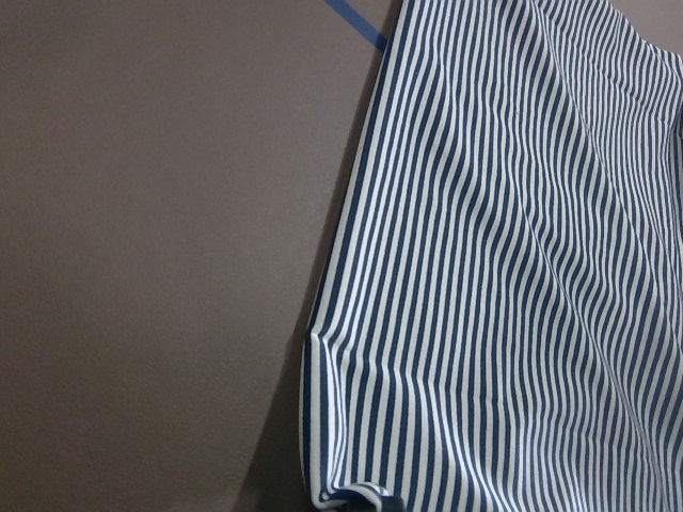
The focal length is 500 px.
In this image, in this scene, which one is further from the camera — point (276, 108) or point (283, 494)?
point (276, 108)

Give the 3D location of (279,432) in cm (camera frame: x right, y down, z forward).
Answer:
(-2.2, 6.1, 17.5)

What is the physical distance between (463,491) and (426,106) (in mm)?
179

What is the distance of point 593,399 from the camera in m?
0.262

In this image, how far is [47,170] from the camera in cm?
15.7

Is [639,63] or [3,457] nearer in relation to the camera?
[3,457]

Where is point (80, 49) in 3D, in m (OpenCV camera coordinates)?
(-0.091, -0.073, 0.171)

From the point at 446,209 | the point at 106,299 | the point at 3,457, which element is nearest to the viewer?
the point at 3,457

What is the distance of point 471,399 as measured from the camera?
21.8 cm

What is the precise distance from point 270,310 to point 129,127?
0.268 feet

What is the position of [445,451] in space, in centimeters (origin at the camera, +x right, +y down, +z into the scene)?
(4.2, 7.8, 20.2)

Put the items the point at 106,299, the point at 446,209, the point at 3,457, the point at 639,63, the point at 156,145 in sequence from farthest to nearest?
the point at 639,63, the point at 446,209, the point at 156,145, the point at 106,299, the point at 3,457

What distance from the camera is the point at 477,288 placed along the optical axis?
24.0 cm

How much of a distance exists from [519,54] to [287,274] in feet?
0.721

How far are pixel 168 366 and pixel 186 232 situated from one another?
0.153ft

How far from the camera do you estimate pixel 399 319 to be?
0.212m

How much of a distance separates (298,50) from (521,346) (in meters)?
0.176

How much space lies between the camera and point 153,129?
178 millimetres

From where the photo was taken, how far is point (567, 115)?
310mm

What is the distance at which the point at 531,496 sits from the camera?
0.220 metres

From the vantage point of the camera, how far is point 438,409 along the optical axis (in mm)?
206

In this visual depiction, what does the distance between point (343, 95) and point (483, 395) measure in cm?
15.0

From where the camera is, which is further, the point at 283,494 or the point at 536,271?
the point at 536,271
